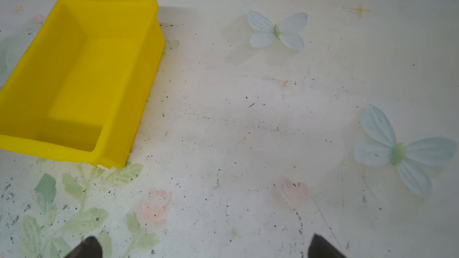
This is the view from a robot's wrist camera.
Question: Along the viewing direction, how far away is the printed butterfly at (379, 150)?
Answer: 26.8 cm

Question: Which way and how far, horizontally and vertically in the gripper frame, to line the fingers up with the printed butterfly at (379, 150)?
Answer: 22.8 cm to the right; 6.0 cm down

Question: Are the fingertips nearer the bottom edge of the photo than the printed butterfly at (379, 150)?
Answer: yes

